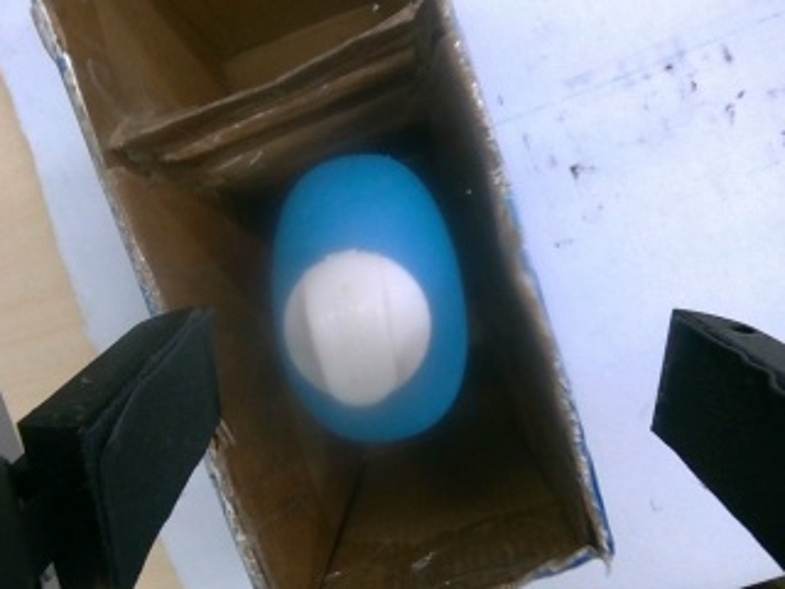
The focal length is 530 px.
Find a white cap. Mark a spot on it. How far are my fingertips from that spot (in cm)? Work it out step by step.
Where the fingertips would meet: at (428, 330), depth ≈ 11.4 cm
White cap: at (359, 325), depth ≈ 11.0 cm
Ahead = object depth - fingertip depth = 11.0 - 11.4 = -0.4 cm
Right of the fingertips ≈ -1.5 cm
Down from the fingertips ≈ -0.1 cm
Total distance = sqrt(ahead^2 + right^2 + down^2) = sqrt((-0.4)^2 + (-1.5)^2 + (-0.1)^2) = 1.6 cm
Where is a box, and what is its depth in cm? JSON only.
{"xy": [352, 521], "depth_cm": 23.0}
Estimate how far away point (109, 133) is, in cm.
15.6
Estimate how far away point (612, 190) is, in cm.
29.9
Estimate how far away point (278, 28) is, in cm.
29.3
